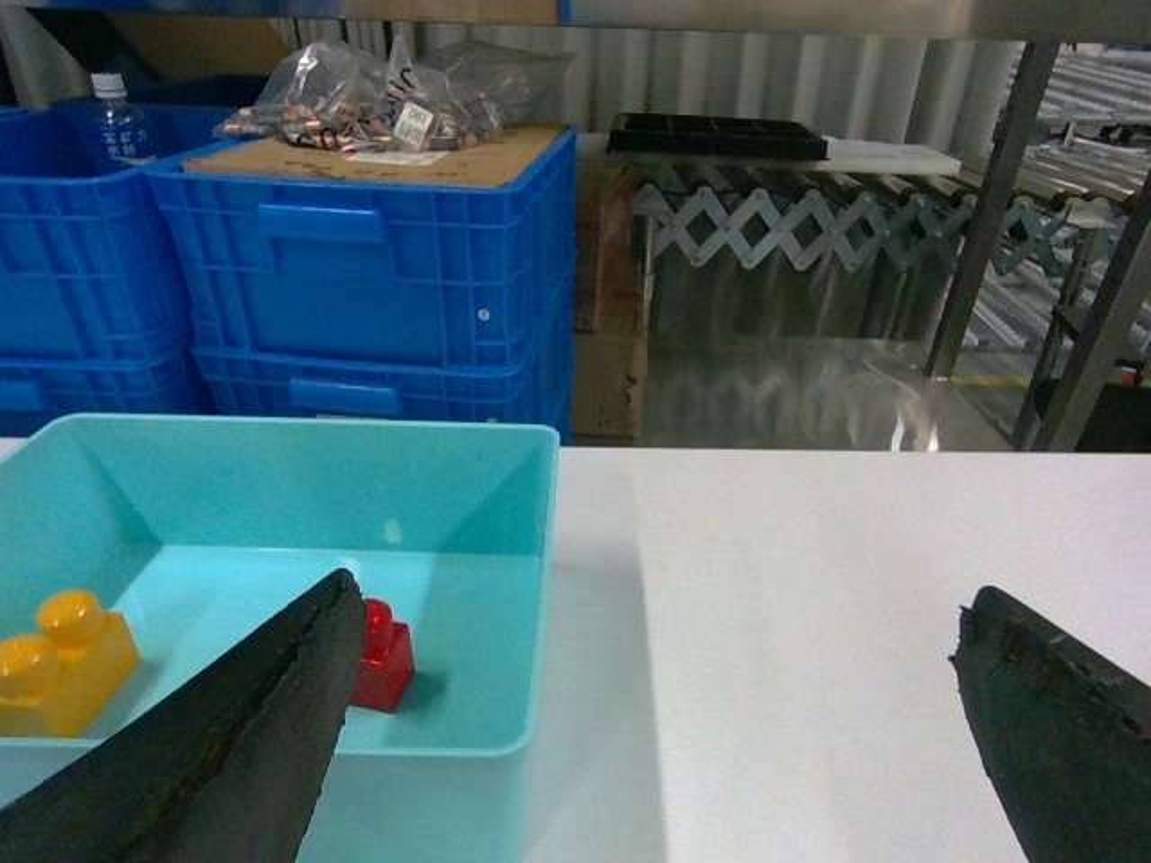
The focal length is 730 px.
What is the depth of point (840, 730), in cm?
38.9
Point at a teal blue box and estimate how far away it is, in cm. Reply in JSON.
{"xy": [198, 522], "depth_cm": 48.1}
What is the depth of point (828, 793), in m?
0.357
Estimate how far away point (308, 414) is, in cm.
68.7
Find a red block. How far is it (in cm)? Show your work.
Pixel: (385, 673)
Endpoints: (378, 709), (393, 620)
Apparent size = √((393 − 378)² + (709 − 620)²) = 90 px
Real size ≈ 4.9 cm
Depth = focal length × real size / apparent size = 730 × 4.9 / 90 = 39.7 cm
